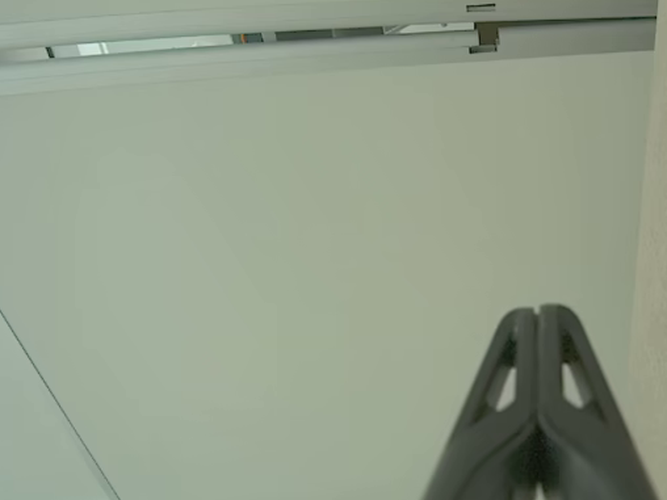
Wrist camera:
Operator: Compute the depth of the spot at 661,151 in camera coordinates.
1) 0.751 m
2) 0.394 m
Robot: 2
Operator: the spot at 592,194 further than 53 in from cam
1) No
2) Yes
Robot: 1
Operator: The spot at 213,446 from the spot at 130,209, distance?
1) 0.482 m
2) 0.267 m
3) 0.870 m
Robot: 1
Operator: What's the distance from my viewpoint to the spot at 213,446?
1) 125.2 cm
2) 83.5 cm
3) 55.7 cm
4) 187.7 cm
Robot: 1
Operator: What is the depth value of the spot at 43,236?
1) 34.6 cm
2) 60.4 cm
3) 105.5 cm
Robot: 3
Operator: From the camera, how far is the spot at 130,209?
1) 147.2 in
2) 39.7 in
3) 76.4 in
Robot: 2
